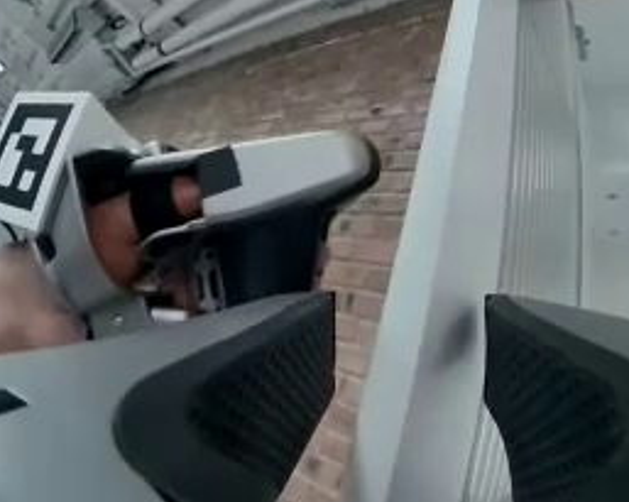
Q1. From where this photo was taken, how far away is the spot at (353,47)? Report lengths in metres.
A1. 1.22

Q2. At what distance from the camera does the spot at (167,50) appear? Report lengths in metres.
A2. 2.05

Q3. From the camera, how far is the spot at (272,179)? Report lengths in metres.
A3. 0.15

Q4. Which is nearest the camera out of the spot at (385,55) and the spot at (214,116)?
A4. spot at (385,55)

